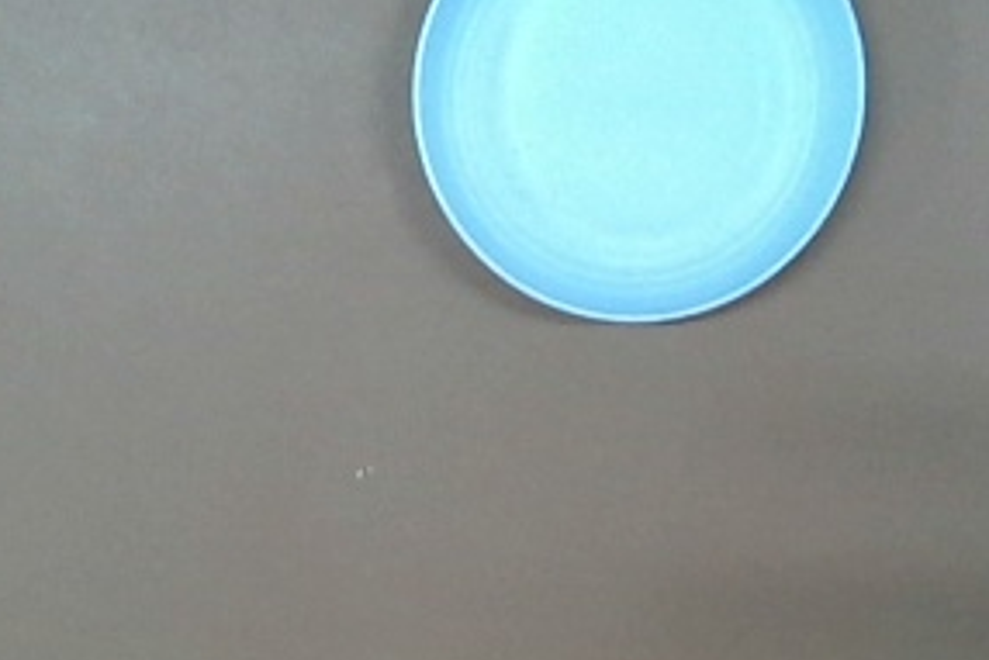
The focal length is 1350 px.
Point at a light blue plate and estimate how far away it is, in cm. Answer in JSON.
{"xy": [638, 67], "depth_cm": 60.5}
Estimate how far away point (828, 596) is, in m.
0.65
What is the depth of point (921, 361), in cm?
63.2
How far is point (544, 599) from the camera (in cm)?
65.8
